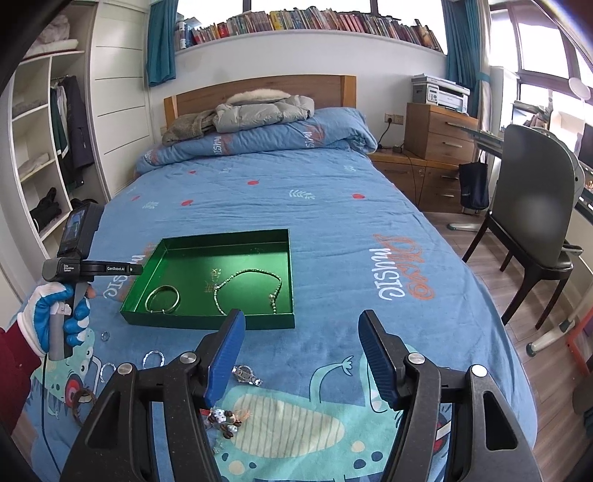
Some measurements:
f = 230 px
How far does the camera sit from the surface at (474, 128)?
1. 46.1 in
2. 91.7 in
1. 46.1 in
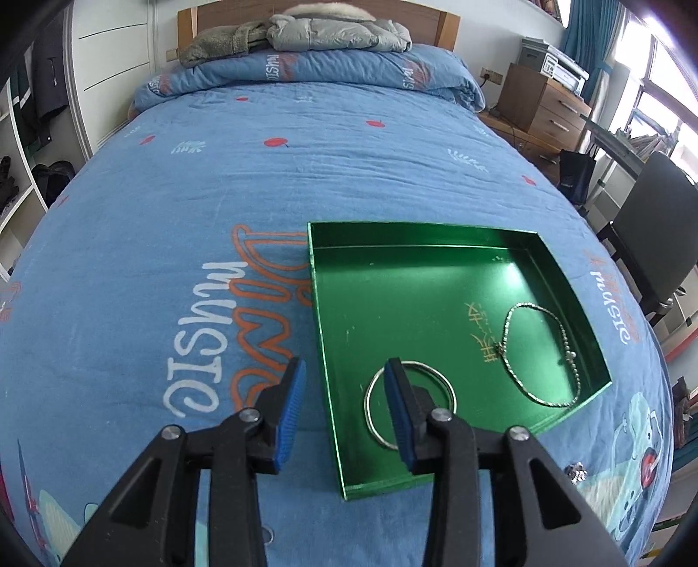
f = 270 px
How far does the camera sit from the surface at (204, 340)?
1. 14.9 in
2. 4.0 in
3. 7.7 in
3. 7.7 in
